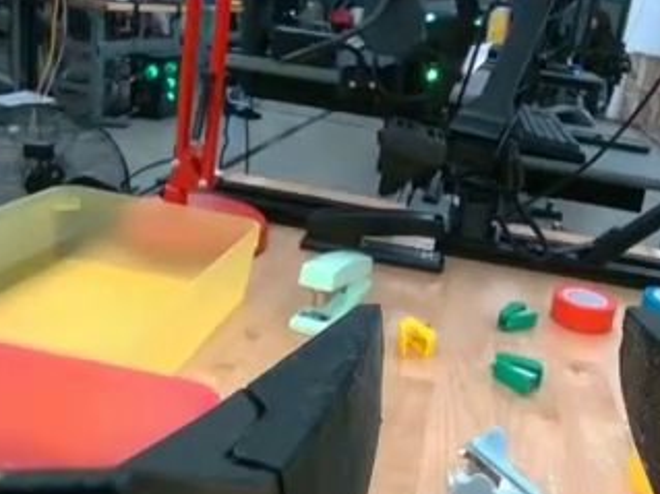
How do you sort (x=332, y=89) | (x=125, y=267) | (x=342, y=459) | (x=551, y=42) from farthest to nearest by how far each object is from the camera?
1. (x=332, y=89)
2. (x=551, y=42)
3. (x=125, y=267)
4. (x=342, y=459)

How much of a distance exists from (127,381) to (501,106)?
51.2 cm

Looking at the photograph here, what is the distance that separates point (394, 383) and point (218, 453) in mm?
445

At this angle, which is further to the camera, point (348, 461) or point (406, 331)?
point (406, 331)

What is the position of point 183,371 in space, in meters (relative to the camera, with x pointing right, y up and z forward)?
(-0.099, -0.086, 0.492)

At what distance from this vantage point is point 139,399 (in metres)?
0.362

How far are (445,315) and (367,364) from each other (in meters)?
0.541

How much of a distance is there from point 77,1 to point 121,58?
1.762 feet

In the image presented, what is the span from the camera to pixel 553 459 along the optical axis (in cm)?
42.5

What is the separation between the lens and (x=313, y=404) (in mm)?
74

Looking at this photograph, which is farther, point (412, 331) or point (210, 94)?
point (210, 94)

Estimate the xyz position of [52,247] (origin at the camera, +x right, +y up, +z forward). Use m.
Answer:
(-0.239, 0.001, 0.631)

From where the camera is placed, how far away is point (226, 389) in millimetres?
474

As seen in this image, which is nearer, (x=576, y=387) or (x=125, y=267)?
(x=576, y=387)

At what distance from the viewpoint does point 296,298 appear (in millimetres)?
623

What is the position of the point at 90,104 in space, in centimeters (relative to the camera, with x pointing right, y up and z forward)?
(-150.5, 91.9, 450.9)

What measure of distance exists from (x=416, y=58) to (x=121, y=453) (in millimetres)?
405

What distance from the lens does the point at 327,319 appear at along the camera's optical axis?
0.572 m

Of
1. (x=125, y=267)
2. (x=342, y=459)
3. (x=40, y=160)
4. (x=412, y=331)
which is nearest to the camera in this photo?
(x=342, y=459)

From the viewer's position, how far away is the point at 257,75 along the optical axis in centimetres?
117.5

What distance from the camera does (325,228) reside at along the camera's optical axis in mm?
744

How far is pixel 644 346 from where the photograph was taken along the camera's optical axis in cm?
9.1

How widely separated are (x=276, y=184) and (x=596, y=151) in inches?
24.11
